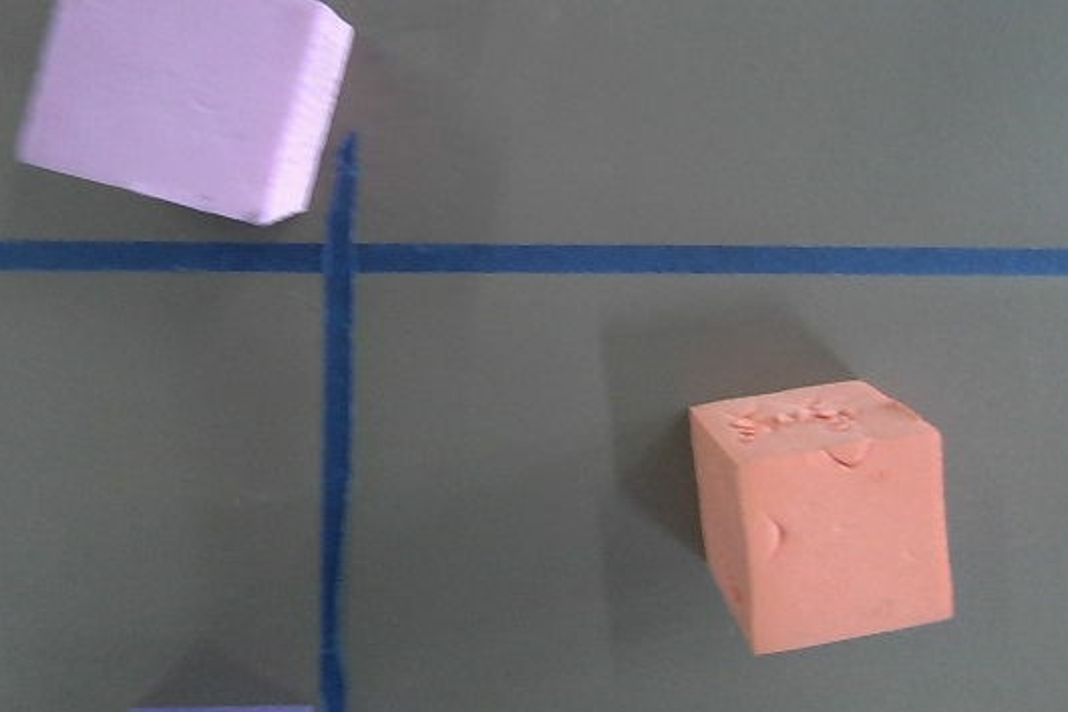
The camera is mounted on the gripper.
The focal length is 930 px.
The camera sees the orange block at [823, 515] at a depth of ten inches.
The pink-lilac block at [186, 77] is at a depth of nine inches.
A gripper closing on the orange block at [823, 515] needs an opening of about three inches.
